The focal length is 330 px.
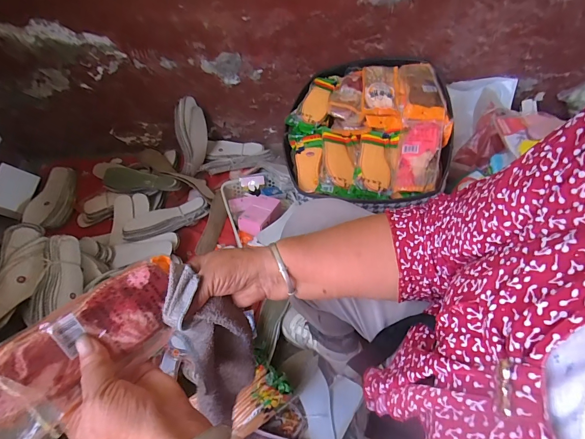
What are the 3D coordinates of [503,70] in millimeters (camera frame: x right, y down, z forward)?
(676, -478, 1068)

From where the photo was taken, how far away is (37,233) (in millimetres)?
805

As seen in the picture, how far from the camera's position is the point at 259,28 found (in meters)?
0.917

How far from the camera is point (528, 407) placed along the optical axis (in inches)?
6.64

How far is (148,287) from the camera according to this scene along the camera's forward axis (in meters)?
0.321

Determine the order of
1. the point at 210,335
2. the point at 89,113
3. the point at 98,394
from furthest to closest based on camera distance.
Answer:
the point at 89,113 → the point at 210,335 → the point at 98,394

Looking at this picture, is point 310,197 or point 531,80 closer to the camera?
point 310,197

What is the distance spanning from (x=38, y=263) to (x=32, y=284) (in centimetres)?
4.9

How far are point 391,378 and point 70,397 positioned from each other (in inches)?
10.61

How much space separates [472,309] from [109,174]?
1067 mm

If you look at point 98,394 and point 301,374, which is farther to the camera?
point 301,374

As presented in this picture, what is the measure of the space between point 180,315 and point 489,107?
3.314 feet

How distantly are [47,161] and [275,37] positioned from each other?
0.902 metres

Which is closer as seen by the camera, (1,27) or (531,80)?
(1,27)

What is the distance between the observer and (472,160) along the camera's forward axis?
913mm

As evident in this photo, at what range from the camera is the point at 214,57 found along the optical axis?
0.971 m

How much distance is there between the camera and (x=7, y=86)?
3.161 feet

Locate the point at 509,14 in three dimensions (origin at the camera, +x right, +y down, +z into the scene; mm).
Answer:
(604, -572, 928)

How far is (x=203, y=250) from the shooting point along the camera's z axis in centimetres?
92.0

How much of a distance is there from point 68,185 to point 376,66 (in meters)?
1.012

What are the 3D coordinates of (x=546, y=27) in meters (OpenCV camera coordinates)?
(0.742, -0.560, 0.972)

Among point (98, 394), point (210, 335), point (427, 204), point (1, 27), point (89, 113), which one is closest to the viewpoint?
point (98, 394)

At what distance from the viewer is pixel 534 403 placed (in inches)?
6.63
